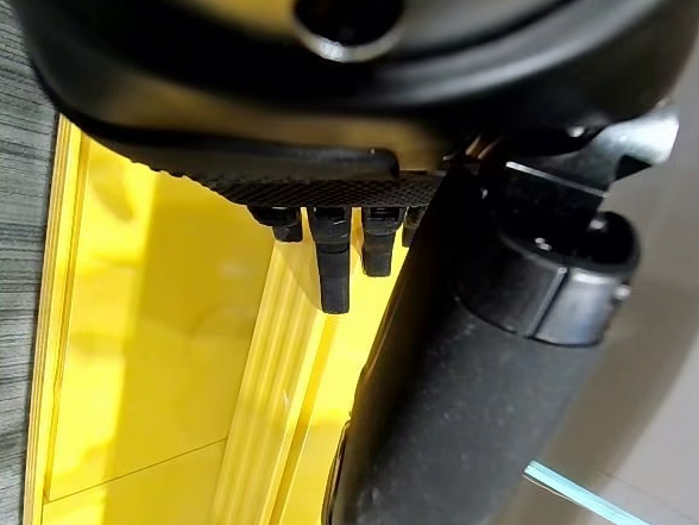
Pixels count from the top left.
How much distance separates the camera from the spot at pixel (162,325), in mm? Around 572 mm.
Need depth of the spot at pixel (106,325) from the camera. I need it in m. Around 0.519 m.
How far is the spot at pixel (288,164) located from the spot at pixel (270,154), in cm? Around 0.4 cm.
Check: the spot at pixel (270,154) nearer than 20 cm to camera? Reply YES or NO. YES.
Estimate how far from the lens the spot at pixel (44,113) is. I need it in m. Around 0.575 m.
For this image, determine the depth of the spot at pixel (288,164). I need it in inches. Around 2.5 in.
